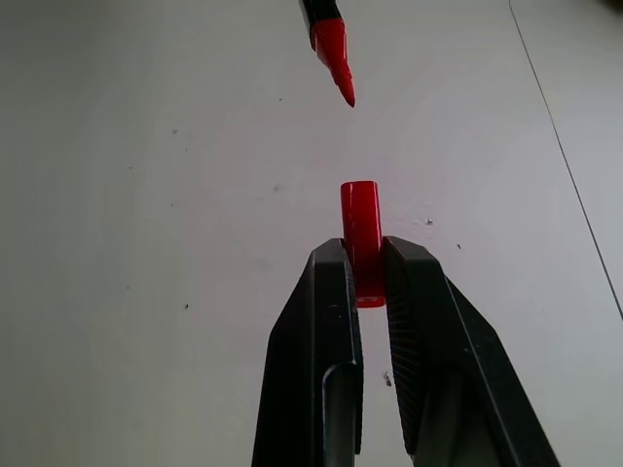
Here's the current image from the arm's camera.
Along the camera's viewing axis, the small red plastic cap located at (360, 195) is 10cm out.
